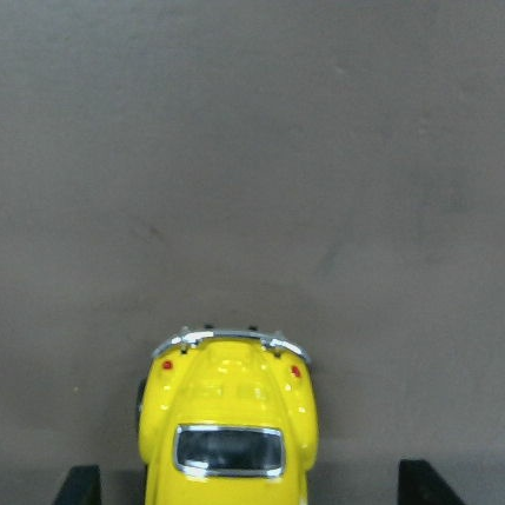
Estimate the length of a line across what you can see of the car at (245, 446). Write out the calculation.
Actual span ≈ 4.4 cm
Edge pixels: (139, 446), (317, 446)
Apparent span = 317 − 139 = 178 px
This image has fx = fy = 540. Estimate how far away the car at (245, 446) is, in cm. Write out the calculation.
Distance from the camera = focal length × actual span ÷ apparent span = 540 × 4.4 ÷ 178 = 13.3 cm
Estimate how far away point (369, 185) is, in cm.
14.6
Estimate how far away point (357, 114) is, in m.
0.142
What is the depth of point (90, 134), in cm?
14.6
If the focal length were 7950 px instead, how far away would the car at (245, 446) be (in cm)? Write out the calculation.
Distance from the camera = focal length × actual span ÷ apparent span = 7950 × 4.4 ÷ 178 = 196.5 cm
